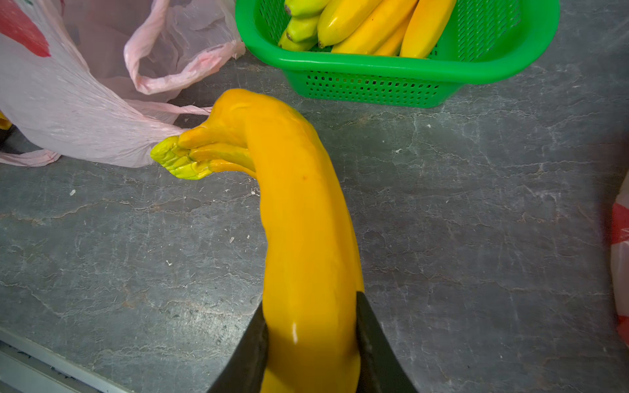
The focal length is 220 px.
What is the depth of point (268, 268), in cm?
7.8
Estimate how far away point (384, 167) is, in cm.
25.6
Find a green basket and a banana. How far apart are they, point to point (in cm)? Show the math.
Green basket: at (496, 36), depth: about 21.1 cm
Banana: at (368, 45), depth: about 22.0 cm
Offset across the image: about 12.2 cm
Depth offset = 22.0 - 21.1 = 0.9 cm
Total distance = sqrt(offset across the image^2 + depth offset^2) = sqrt(12.2^2 + 0.9^2) = 12.2 cm
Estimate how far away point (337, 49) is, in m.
0.227
